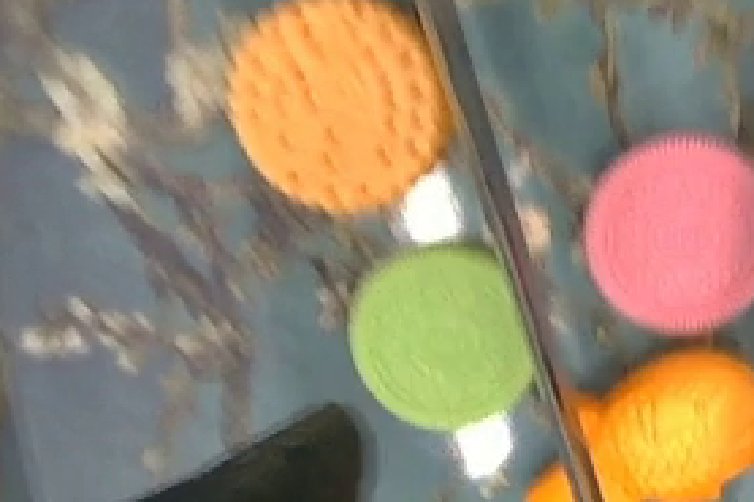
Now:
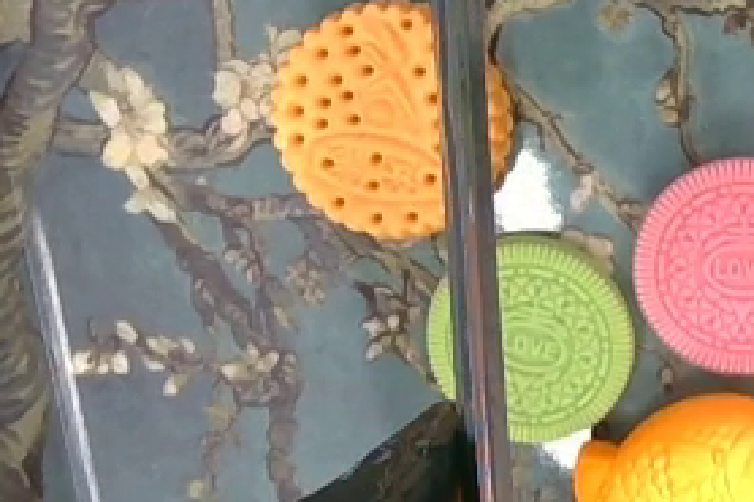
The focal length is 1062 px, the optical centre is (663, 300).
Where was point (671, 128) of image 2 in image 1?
[601, 109]
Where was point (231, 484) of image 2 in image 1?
[186, 454]
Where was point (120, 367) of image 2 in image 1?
[72, 343]
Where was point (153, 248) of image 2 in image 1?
[106, 226]
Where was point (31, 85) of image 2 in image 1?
out of view
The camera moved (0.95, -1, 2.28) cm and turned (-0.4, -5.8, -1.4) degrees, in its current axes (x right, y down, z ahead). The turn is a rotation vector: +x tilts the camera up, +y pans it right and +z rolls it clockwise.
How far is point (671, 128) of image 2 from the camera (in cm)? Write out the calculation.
Match in image 1: (601, 109)
Lens distortion: small
Corrected for the turn = (601, 109) rotated by (0.4, 5.8, 1.4) degrees = (713, 101)
Disparity in x = 713 − 671 = 42 px
Pixels from centre = 713 − 663 = 50 px
Depth = (focal length × move right − pixels from centre × move ahead) ÷ disparity = (1062 × 0.95 − 50 × 2.28) ÷ 42 = (1008.9 − 114) ÷ 42 = 894.9 ÷ 42 = 21.3 cm
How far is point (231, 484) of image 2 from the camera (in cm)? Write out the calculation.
Match in image 1: (186, 454)
Lens distortion: small
Corrected for the turn = (186, 454) rotated by (0.4, 5.8, 1.4) degrees = (307, 431)
Disparity in x = 307 − 231 = 76 px
Pixels from centre = 307 − 663 = -356 px
Depth = (focal length × move right − pixels from centre × move ahead) ÷ disparity = (1062 × 0.95 − (-356) × 2.28) ÷ 76 = (1008.9 − (-811.68)) ÷ 76 = 1820.58 ÷ 76 = 24.0 cm
